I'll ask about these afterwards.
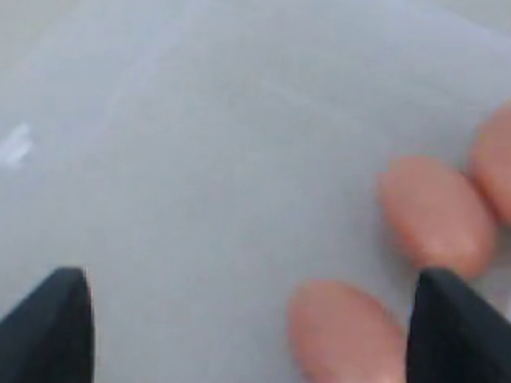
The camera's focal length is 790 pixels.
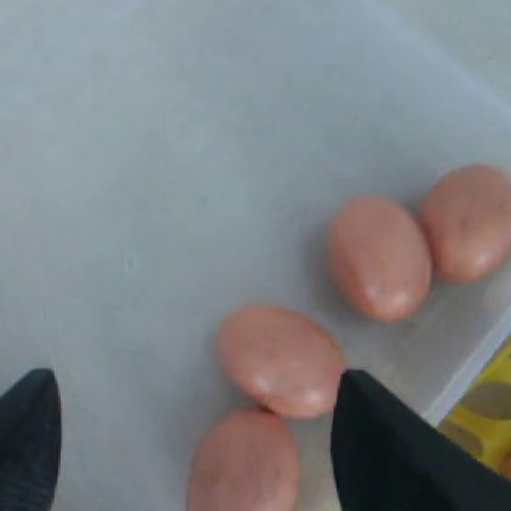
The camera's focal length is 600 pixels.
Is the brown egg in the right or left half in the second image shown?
Right.
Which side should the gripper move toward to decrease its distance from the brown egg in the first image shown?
Right.
